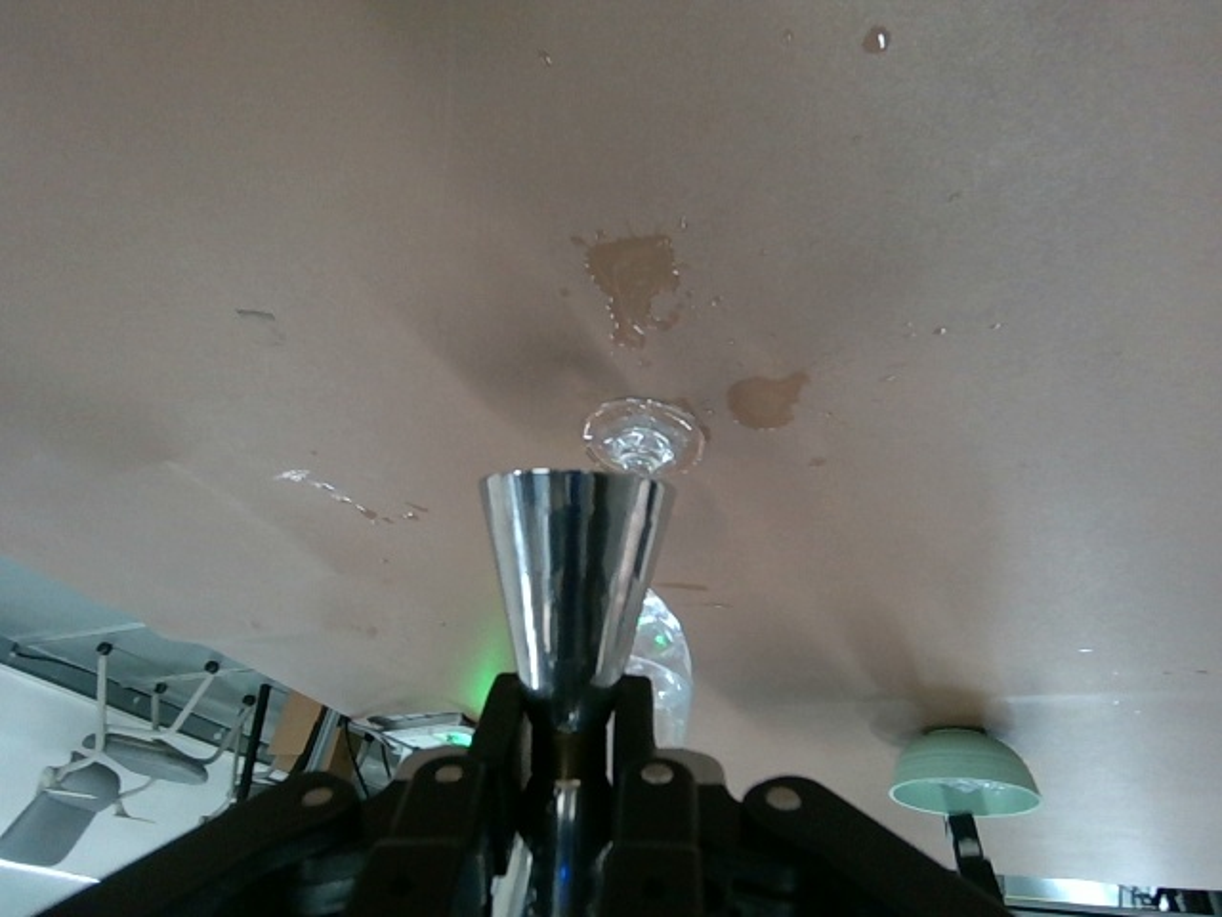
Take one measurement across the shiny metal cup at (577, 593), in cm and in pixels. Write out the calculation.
Actual size ~ 4.7 cm
Opposite edges: (577, 472), (577, 730)
Size in the image = 730 - 472 = 258 px
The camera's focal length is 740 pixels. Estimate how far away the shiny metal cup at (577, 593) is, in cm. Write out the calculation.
Distance = focal length * actual size / size in the image = 740 * 4.7 / 258 = 13.5 cm
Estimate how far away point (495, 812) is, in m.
0.124
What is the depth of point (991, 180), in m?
0.269
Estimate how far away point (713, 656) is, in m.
0.652
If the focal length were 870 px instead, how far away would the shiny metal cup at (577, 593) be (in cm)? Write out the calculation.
Distance = focal length * actual size / size in the image = 870 * 4.7 / 258 = 15.8 cm
